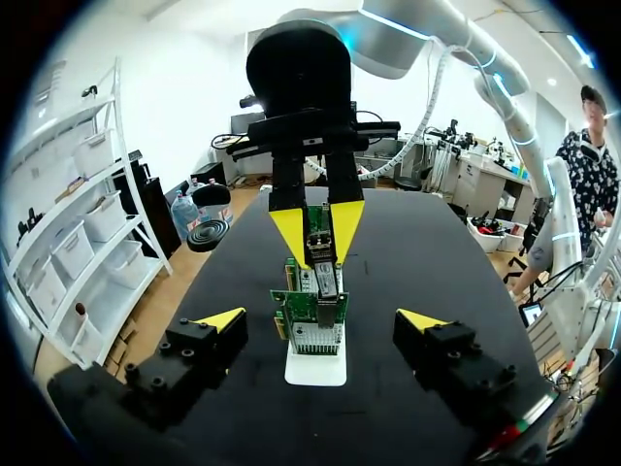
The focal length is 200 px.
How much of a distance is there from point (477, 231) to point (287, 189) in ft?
6.402

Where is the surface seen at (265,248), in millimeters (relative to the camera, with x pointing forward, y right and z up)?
(453, -124, -24)

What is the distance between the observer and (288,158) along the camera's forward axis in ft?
0.504

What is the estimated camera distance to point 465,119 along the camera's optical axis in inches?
83.06

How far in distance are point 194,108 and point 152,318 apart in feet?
7.909

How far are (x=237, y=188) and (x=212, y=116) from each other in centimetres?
118.2

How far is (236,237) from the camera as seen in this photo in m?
0.486

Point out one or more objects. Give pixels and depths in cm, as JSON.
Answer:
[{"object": "card", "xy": [310, 319], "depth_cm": 18.2}, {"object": "white stand", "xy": [316, 367], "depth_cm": 23.3}, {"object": "module", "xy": [322, 254], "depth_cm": 13.8}]

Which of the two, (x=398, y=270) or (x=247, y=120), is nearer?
(x=398, y=270)

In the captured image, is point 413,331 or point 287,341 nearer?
point 413,331

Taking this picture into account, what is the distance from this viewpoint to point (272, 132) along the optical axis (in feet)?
0.464

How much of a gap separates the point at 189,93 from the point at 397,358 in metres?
2.964

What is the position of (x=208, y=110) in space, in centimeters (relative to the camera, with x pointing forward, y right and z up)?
(209.2, -153.3, 174.5)

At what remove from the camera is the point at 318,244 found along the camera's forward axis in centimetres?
13.9

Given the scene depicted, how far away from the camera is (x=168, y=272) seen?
1334mm

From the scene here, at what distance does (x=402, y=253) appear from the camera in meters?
0.427

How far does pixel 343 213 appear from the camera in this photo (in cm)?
14.3

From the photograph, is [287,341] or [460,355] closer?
[460,355]
